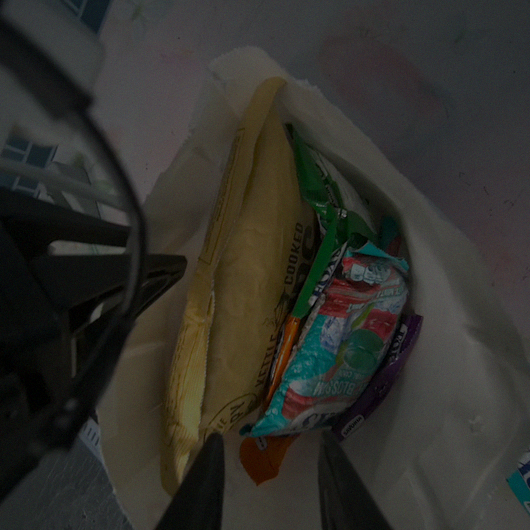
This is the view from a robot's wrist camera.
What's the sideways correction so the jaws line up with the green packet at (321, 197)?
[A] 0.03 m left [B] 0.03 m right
B
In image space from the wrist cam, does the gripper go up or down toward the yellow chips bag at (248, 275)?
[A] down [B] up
B
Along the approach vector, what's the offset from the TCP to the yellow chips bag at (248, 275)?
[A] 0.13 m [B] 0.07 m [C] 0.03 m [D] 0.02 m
B
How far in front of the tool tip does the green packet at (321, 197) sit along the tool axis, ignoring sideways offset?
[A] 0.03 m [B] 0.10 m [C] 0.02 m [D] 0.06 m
B
